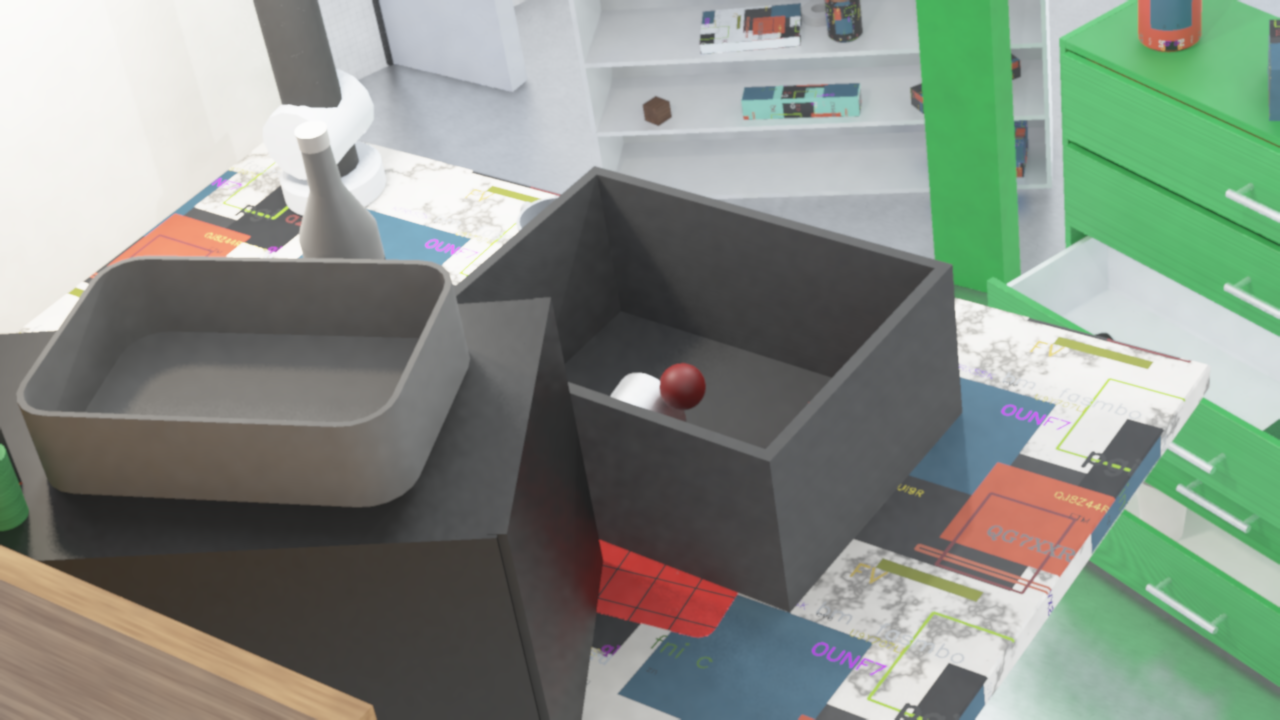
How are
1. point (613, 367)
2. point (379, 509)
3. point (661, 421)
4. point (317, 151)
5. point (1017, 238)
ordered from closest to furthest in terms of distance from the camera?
point (379, 509)
point (661, 421)
point (317, 151)
point (613, 367)
point (1017, 238)

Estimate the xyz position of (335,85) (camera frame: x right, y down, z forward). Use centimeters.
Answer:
(-33.3, -30.0, 249.8)

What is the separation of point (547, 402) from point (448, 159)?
2.65 m

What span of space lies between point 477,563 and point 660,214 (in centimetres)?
63.9

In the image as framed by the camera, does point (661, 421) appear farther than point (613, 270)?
No

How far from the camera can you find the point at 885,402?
78.43 inches

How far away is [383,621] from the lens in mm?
1695

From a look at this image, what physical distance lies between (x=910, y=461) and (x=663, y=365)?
0.978ft

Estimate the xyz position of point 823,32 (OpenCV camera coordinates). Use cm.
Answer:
(32.2, -57.5, 401.2)

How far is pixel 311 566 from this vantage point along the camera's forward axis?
5.467 ft

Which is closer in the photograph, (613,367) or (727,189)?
(613,367)

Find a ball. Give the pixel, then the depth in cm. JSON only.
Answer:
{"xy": [682, 387], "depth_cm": 206.3}

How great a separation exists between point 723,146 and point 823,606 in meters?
2.43

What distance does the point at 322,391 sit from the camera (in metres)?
1.80

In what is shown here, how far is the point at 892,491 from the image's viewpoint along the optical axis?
6.732ft

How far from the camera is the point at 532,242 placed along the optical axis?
2170 millimetres

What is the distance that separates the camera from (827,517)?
77.17 inches

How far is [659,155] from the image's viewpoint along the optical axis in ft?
14.13
